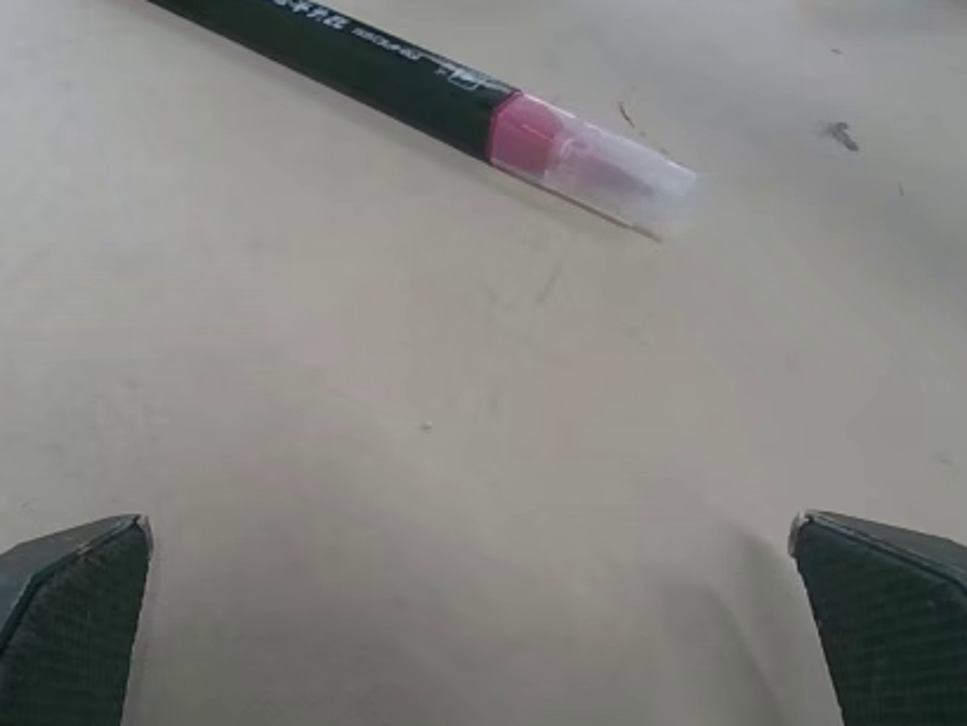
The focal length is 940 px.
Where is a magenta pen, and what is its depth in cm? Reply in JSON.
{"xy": [444, 97], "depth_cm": 14.8}
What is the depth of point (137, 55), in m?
0.160
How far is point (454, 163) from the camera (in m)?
0.150
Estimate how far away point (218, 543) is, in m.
0.111
